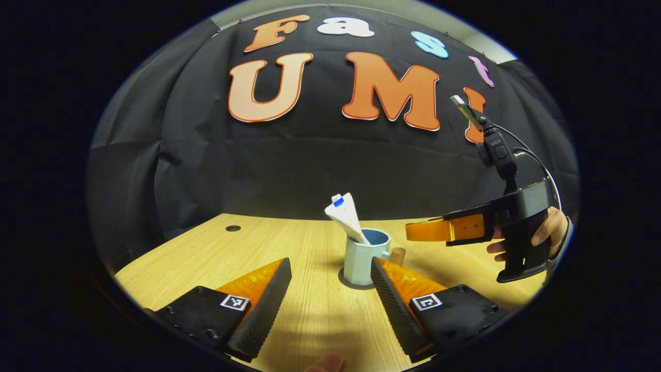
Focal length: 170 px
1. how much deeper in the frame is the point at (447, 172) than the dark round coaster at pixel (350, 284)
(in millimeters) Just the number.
314
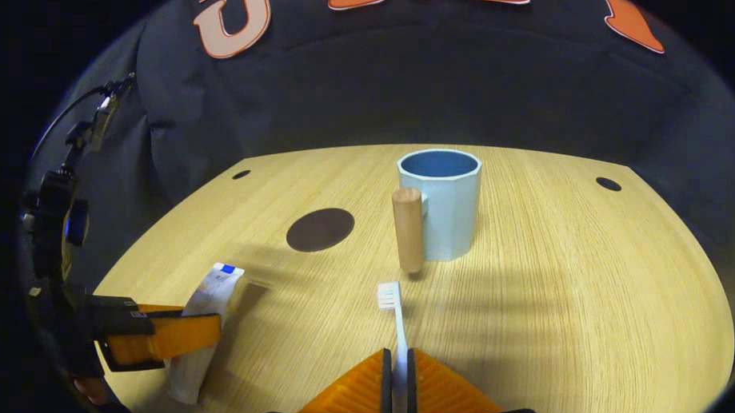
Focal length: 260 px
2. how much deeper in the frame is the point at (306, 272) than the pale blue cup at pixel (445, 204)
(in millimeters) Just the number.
54
